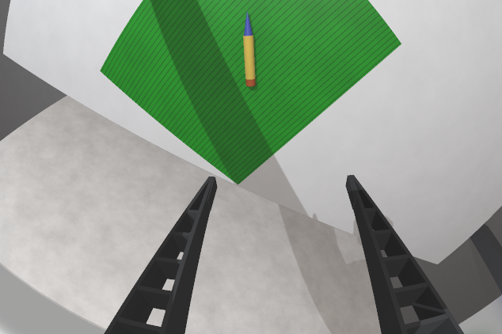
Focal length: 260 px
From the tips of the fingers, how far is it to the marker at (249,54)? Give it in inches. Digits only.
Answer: 10.9
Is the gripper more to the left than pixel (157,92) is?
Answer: No
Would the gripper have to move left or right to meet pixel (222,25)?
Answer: left
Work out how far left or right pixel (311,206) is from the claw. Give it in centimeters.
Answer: right 6.5
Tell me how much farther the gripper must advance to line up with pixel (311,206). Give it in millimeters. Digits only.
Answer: 280
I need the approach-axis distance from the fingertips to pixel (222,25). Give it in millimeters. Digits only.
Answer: 288
